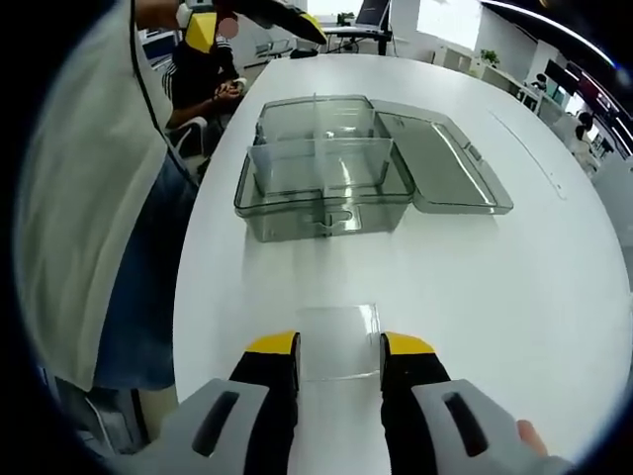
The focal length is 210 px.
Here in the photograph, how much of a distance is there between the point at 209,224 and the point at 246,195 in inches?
2.56

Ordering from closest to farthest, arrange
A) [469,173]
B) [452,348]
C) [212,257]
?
[452,348], [212,257], [469,173]

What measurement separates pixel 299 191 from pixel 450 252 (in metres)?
0.142

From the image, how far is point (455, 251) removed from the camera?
155mm

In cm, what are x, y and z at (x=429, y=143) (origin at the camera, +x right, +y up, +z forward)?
(11.2, 11.3, 20.5)

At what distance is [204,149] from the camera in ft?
2.646

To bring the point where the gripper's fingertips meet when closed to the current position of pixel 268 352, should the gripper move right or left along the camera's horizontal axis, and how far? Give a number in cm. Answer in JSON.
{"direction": "left", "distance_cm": 4.1}

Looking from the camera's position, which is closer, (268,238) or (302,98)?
(268,238)

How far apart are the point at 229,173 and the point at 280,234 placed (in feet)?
0.378

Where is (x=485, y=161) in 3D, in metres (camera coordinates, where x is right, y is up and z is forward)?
(0.168, 0.087, 0.173)

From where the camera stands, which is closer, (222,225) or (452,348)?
(452,348)

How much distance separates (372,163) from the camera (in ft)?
0.531

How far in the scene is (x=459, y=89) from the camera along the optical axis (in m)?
0.401

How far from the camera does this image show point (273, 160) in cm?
15.0

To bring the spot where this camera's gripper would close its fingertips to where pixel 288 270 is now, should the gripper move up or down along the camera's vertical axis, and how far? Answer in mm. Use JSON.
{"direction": "up", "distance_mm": 34}

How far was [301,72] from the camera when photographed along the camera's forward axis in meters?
0.390

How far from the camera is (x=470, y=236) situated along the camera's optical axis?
0.533 feet

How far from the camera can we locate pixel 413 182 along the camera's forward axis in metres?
0.130

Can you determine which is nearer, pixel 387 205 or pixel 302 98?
pixel 387 205

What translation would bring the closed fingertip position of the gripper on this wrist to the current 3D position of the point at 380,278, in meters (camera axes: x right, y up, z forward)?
(0.023, 0.029, 0.018)

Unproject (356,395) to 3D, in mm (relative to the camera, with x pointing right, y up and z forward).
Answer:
(15, -98, 106)

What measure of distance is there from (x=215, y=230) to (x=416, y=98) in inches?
16.00

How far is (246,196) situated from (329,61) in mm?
602

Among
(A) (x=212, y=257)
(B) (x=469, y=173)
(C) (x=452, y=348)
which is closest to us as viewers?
(C) (x=452, y=348)

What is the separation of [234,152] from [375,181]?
0.564ft

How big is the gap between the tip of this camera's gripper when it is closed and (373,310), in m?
0.019

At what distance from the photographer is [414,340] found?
0.291 feet
